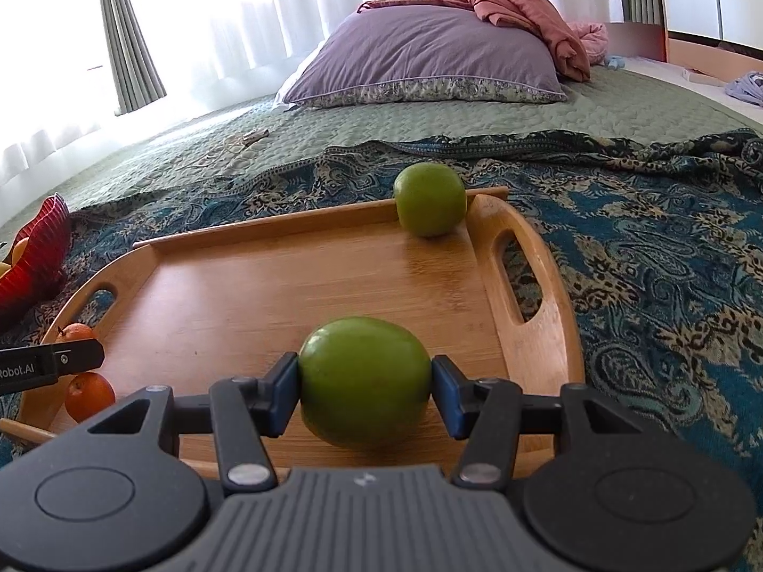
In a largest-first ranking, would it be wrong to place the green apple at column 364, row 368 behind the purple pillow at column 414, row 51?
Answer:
no
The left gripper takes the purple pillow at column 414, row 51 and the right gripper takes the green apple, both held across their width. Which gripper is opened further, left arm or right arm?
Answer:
left arm
